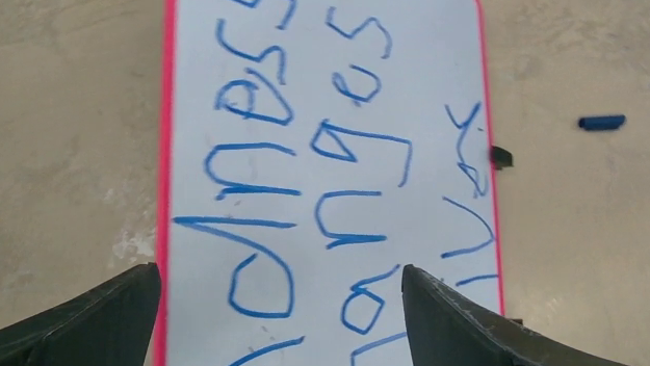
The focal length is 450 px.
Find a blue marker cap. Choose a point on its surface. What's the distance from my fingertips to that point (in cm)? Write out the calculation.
Where the fingertips would meet: at (278, 276), depth ≈ 14.8 cm
Blue marker cap: at (597, 123), depth ≈ 43.3 cm
Forward = object depth − fingertip depth = 43.3 − 14.8 = 28.5 cm
Right of the fingertips ≈ 29.7 cm
Down from the fingertips ≈ -10.2 cm
Total distance = √(forward² + right² + down²) = √(28.5² + 29.7² + (-10.2)²) = 42.4 cm
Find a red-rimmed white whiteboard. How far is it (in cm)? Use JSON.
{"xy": [327, 187], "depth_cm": 29.3}
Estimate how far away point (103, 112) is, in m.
0.431
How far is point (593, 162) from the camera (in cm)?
43.5
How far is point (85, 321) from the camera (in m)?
0.096
